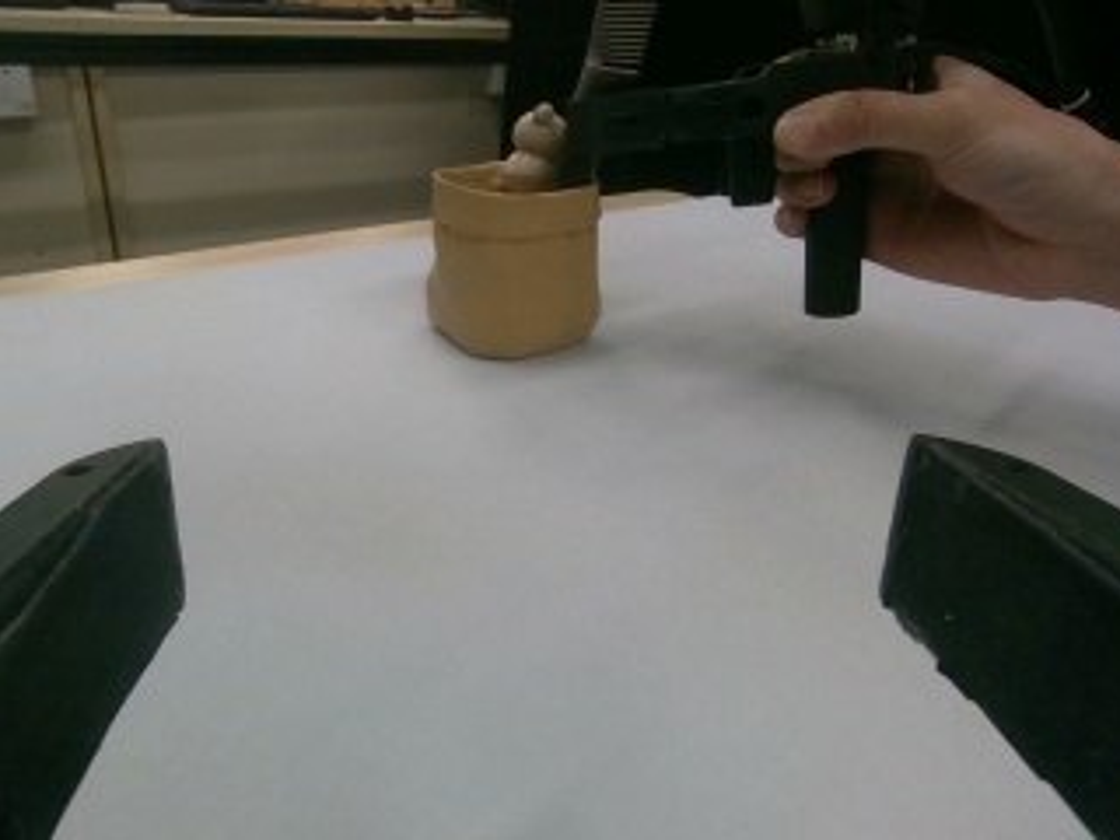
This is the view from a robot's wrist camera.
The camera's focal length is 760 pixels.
The arm sets a ruler down so it separates the tan cup from the black handle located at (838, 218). Which side of the ruler is the tan cup on in the image, left or right? Left.
If the arm was aimed at the black handle but stopped at the tan cup, on which side of its target did it miss, left or right? Left.
